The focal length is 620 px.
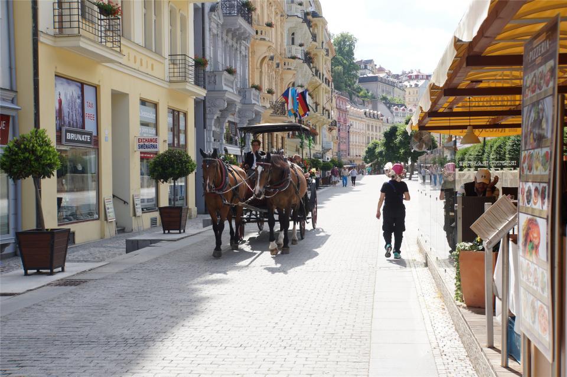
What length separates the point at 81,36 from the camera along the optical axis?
1475cm

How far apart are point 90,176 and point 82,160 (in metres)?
0.63

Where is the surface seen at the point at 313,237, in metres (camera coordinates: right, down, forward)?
(0.78, 1.26, 15.98)

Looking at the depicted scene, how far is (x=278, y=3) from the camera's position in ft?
154

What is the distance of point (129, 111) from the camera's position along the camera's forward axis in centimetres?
1942

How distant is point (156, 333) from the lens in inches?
263

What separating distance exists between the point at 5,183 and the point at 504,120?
10.3m

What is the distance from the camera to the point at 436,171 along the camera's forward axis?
971 centimetres

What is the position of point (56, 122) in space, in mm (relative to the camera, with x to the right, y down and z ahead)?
(-5541, -1614, 15195)

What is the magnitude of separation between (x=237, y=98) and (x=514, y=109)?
1943 cm

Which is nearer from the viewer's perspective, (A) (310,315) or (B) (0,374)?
(B) (0,374)

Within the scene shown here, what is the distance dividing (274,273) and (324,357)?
4799mm

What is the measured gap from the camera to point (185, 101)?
975 inches

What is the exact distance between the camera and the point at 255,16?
125 feet

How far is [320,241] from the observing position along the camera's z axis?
49.4 feet

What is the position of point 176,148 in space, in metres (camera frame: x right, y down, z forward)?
(-4.09, -1.53, 23.75)

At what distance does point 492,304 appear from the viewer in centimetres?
522

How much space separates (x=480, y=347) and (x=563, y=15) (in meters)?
2.59

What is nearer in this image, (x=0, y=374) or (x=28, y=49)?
(x=0, y=374)

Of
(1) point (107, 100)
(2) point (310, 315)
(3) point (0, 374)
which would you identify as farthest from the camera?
(1) point (107, 100)

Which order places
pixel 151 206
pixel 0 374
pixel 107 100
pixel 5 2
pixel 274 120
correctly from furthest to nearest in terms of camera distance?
pixel 274 120, pixel 151 206, pixel 107 100, pixel 5 2, pixel 0 374

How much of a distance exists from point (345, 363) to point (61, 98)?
1224 centimetres

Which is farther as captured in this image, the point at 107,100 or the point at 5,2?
the point at 107,100
